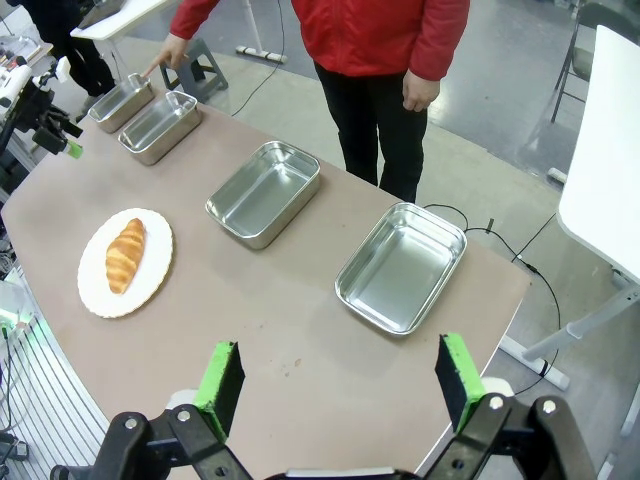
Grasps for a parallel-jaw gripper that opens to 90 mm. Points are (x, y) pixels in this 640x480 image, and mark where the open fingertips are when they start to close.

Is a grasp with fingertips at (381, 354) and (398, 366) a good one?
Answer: No

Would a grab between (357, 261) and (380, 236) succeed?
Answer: No

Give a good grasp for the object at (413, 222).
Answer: [[356, 238], [383, 259]]

